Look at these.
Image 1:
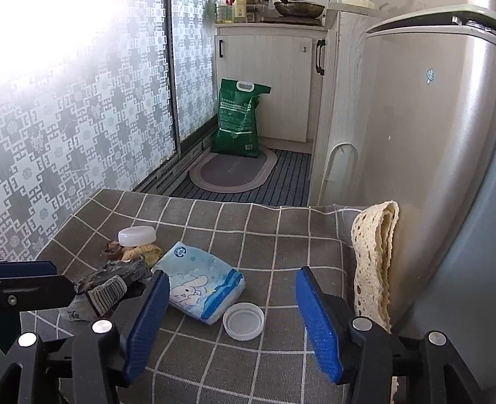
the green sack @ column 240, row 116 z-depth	54.6 inches
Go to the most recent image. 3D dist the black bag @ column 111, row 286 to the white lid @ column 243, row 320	4.0 inches
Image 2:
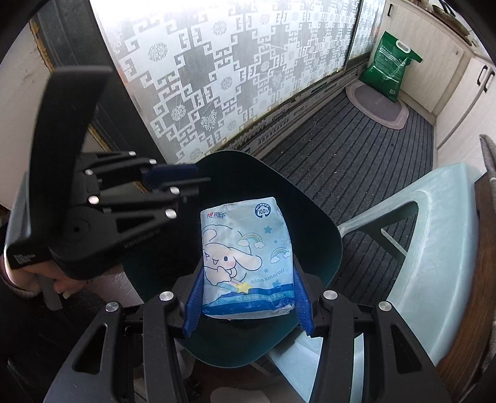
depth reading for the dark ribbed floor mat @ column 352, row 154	23.8 inches
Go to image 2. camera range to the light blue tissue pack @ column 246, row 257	4.3 inches
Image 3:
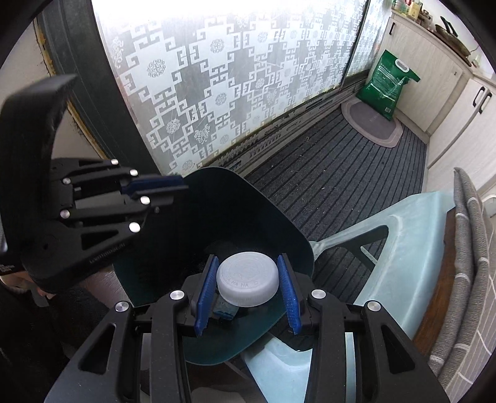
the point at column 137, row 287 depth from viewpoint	8.7 inches
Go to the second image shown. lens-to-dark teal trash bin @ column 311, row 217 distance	9.3 inches
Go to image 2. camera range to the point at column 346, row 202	20.7 inches
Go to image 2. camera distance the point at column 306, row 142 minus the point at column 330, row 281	17.7 inches
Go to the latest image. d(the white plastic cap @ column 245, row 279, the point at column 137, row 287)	8.2 inches
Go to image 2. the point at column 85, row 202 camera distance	3.3 inches
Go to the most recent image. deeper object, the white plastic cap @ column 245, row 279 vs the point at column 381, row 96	the point at column 381, row 96
